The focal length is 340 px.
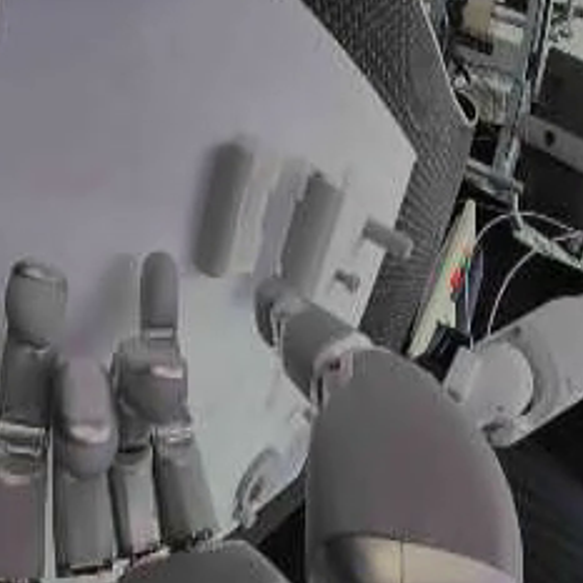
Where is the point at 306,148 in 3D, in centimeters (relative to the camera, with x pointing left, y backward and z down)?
(-1.0, -19.9, -6.8)

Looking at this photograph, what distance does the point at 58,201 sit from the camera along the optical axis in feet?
0.32

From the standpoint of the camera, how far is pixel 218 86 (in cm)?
13.5

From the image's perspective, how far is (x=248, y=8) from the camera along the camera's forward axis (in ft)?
0.44

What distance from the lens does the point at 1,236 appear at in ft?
0.27

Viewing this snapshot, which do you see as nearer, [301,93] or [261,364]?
[301,93]

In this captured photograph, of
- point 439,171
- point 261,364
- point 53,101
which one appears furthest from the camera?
point 439,171

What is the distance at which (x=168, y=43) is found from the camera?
0.11 meters

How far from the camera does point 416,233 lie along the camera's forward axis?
48.4 cm

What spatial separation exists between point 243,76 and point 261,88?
0.042 feet

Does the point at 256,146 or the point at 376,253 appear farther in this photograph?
the point at 376,253

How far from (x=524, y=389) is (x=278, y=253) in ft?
1.11

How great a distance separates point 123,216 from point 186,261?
0.130 ft

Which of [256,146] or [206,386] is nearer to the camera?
[256,146]

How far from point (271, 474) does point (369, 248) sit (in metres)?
0.20

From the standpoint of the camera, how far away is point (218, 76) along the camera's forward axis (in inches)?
5.26

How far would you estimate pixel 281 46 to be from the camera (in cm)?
15.6

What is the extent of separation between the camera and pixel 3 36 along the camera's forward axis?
2.53 inches

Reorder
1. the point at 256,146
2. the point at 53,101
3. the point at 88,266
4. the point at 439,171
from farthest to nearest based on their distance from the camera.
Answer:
the point at 439,171, the point at 256,146, the point at 88,266, the point at 53,101

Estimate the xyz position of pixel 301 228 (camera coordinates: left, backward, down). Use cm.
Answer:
(-0.6, -18.9, -2.8)

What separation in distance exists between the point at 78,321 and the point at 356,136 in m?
0.21

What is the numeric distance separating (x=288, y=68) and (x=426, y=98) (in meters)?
0.25

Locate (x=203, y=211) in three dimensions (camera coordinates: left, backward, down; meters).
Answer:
(0.040, -0.153, -0.031)
